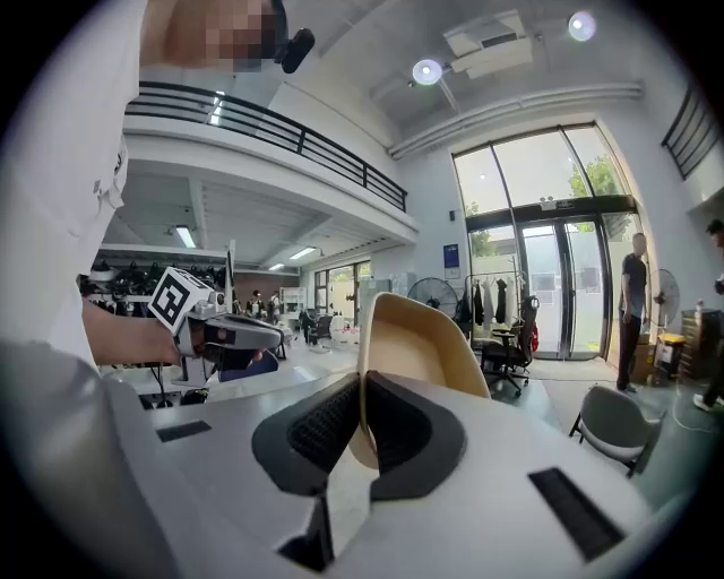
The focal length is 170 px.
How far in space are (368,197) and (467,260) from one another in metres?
2.059

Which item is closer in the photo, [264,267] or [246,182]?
[246,182]

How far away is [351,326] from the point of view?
16.889ft

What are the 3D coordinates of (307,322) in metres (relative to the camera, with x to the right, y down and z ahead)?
(-1.656, 0.967, 4.704)

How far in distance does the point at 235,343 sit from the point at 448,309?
129.65 inches

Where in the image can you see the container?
(421, 337)

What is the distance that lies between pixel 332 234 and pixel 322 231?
11.41 inches

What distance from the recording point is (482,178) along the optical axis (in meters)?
2.683

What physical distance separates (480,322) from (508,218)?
194.3 cm

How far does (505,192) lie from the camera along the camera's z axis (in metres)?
2.419

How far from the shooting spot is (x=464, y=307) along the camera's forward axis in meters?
2.795

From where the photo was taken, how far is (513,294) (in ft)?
7.113

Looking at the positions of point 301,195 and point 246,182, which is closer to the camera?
point 246,182

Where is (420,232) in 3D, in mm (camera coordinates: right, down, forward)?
(1174, -1210, 3458)

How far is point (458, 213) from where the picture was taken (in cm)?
291.9

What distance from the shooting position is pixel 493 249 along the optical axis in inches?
104.20

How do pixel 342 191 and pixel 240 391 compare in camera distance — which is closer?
pixel 240 391

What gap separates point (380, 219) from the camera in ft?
8.866
